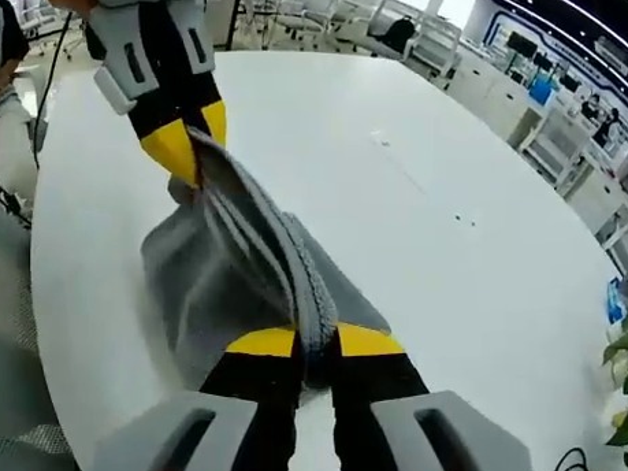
**Question:** If you stretched a string from the spot at pixel x=104, y=3 straight to the spot at pixel x=212, y=8, how long would it be, in centimeters?
**Answer:** 221.4 cm

**Question:** Compute the depth of the spot at pixel x=420, y=128 in camera coordinates. Answer in centimeters.
**Answer:** 63.2 cm

**Question:** How far does the camera sit from the spot at pixel x=515, y=51, in centimeters?
**Answer:** 364.6 cm

**Question:** Looking at this photo, what's the depth of the spot at pixel x=456, y=245, in centimeters?
**Answer:** 40.6 cm

**Question:** Can you tell how much farther the camera is from the spot at pixel x=423, y=59 than from the spot at pixel x=212, y=8, in centimeters?
**Answer:** 72.8 cm

**Question:** Camera distance of the spot at pixel x=240, y=71, in centimeters?
**Answer:** 57.7 cm

**Question:** Need depth of the spot at pixel x=104, y=3 from the camera. Answer in centimeters.
**Answer:** 8.7 cm

